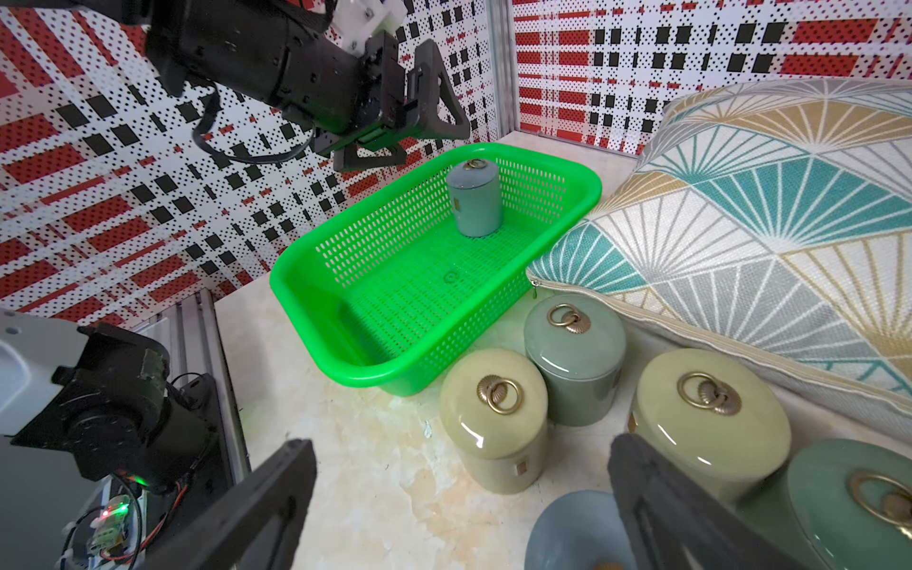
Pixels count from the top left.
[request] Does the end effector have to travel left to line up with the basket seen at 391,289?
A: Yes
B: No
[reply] A
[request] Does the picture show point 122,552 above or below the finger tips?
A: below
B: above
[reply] A
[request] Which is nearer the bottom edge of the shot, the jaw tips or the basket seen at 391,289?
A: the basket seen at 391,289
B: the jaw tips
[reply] B
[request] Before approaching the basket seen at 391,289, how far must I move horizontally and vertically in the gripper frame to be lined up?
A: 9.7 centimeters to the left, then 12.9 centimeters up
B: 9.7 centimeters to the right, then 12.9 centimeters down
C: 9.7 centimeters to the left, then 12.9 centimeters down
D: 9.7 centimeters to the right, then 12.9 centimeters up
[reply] C
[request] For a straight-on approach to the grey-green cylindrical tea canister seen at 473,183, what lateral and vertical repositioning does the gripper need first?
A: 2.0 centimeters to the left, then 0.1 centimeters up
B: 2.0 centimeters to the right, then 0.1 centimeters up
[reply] B
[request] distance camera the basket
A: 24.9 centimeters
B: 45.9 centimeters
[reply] B
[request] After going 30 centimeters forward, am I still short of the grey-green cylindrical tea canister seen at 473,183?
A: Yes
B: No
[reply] A
